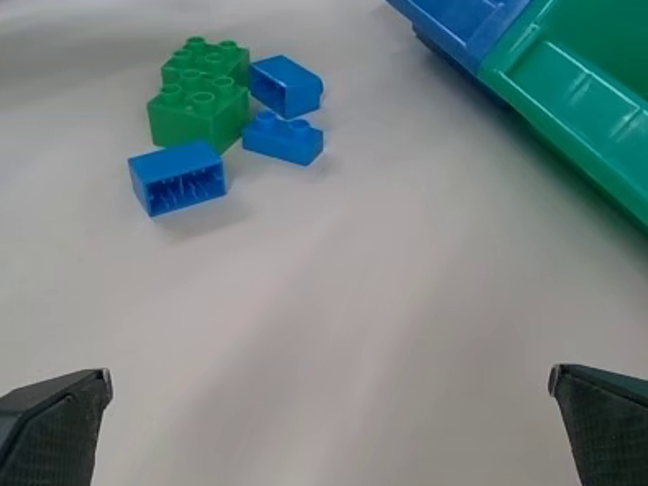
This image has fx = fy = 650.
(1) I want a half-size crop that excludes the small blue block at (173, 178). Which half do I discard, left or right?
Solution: left
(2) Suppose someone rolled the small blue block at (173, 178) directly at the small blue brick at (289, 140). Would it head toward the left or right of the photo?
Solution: right
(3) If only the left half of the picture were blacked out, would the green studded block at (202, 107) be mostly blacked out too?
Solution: yes
